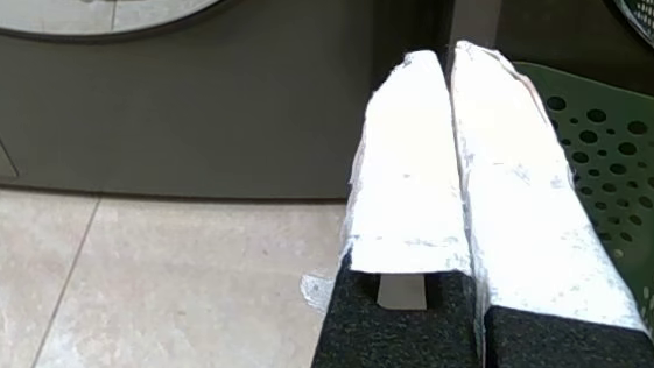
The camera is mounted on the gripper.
Guess how far pixel (578, 72) is from the lens. Tell me briefly.
0.677 m or so.
I need the actual distance from pixel (117, 34) to pixel (11, 190), not the on-screen one. Tell me briefly.
Looks like 0.376 m.
Estimate depth: pixel (279, 91). Tell me briefly.
0.787 m or so.
How far does pixel (117, 34) lie from the point of view of this shot? Tell me briefly.
0.714 m, roughly.
Which is at a greater distance from the camera, pixel (11, 190) or pixel (343, 134)? Tell me briefly.
The farther one is pixel (11, 190).
